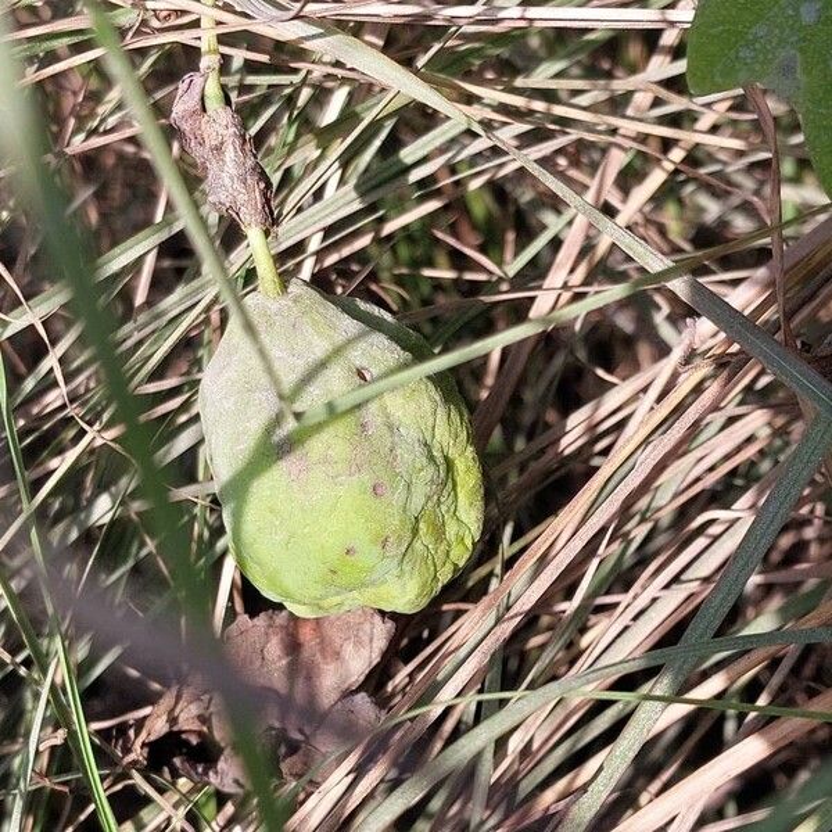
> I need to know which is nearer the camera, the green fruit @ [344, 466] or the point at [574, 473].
green fruit @ [344, 466]
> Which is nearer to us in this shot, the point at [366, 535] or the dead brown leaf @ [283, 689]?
point at [366, 535]
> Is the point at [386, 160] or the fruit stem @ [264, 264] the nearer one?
fruit stem @ [264, 264]
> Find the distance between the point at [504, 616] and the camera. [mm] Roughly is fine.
313
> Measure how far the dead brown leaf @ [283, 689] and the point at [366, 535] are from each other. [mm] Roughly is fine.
64
